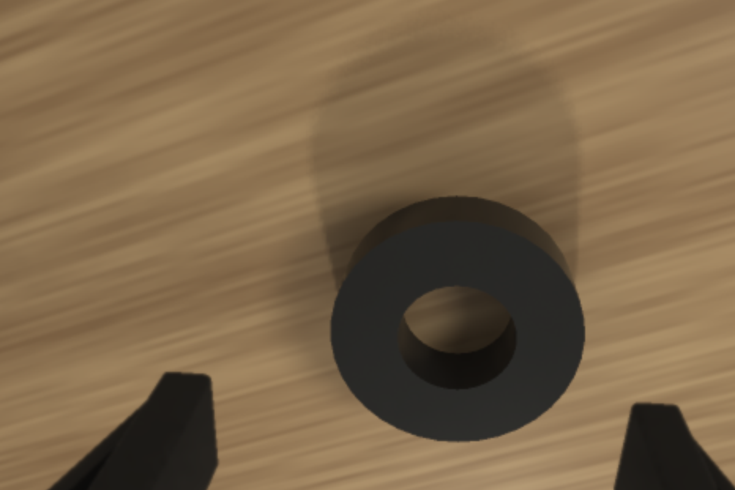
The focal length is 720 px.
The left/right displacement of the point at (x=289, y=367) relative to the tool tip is 0.04 meters left.
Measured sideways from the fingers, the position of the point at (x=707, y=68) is 0.07 meters right.
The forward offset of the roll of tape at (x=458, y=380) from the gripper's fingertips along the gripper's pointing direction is 0.08 meters.
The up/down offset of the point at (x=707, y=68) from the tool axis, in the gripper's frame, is 0.04 meters up.
